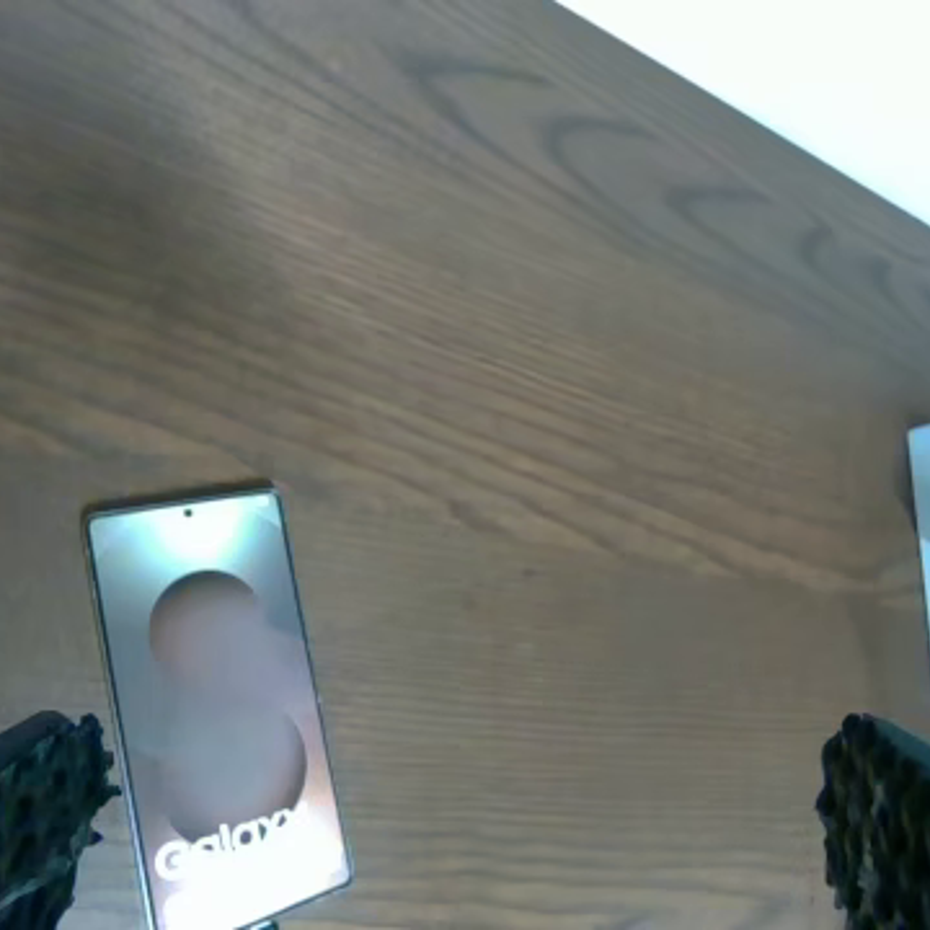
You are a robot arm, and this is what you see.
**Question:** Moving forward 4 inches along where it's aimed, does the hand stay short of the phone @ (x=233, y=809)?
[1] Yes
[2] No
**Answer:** [1]

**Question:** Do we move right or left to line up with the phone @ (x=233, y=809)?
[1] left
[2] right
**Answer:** [1]

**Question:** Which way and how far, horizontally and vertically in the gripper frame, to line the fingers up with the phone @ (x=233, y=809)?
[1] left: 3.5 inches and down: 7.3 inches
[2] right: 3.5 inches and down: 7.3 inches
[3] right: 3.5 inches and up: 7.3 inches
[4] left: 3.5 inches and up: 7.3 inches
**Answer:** [1]

